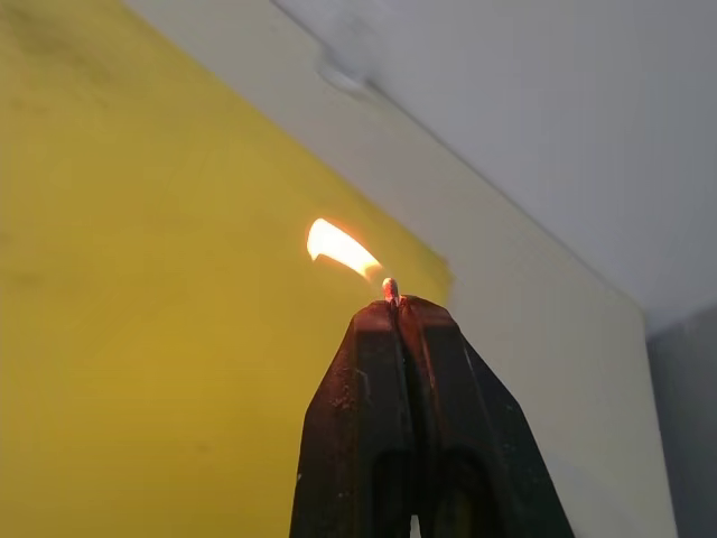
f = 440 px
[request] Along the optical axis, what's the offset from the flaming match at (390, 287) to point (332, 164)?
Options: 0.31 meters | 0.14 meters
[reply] 0.31 meters
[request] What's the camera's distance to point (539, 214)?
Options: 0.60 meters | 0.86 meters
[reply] 0.60 meters
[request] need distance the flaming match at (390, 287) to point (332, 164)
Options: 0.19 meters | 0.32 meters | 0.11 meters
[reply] 0.32 meters
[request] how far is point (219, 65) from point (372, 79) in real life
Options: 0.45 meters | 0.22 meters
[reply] 0.22 meters
